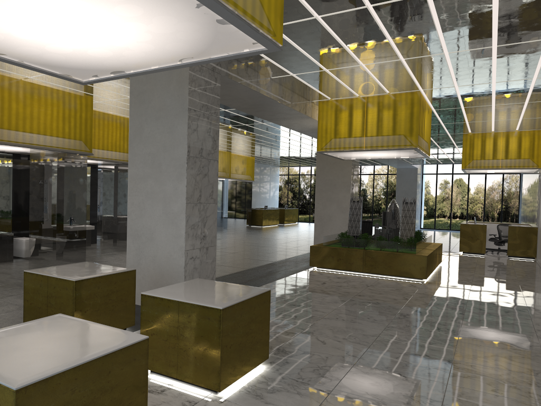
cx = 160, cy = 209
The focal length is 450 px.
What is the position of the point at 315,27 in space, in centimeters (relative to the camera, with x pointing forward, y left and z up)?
(890, -306, 359)

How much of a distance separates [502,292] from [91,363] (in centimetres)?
1371

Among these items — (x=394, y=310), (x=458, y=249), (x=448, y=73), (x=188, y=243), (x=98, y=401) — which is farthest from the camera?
(x=458, y=249)

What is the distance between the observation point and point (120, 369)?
405cm

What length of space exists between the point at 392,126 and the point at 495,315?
6.48 m

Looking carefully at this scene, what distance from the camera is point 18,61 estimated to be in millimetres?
5638

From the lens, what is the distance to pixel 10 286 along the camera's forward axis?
39.1ft

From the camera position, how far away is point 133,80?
10.3 metres

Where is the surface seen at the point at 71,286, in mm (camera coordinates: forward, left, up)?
(7152, 1430, -1219)

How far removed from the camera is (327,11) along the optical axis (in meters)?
8.11

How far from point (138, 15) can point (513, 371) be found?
7.43m

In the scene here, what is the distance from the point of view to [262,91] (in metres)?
12.4

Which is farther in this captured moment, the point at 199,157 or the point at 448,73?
the point at 448,73

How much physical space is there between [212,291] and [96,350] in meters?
2.86

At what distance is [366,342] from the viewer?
26.3 feet

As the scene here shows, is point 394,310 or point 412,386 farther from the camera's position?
point 394,310

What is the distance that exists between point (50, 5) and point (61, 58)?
62.8 inches

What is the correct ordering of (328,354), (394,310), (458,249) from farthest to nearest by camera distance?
(458,249) > (394,310) > (328,354)

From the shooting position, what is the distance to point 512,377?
655 centimetres

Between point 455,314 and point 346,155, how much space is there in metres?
7.66

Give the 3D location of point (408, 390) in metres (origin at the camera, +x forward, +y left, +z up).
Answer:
(6.01, -3.29, -2.41)

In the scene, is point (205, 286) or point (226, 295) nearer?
point (226, 295)

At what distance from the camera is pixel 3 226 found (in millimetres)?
15720
